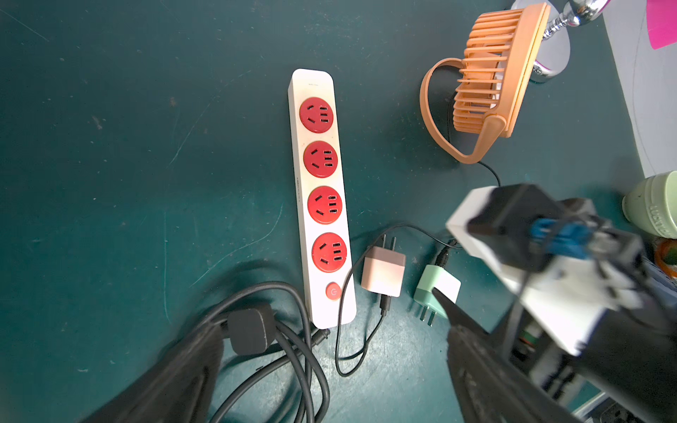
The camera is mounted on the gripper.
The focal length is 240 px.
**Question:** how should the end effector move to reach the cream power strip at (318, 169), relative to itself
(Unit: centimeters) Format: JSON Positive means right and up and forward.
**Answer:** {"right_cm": -1.7, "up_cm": 1.1, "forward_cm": 16.5}

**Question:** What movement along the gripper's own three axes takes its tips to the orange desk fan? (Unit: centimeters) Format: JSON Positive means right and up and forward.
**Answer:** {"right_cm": 17.1, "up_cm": 12.4, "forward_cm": 22.1}

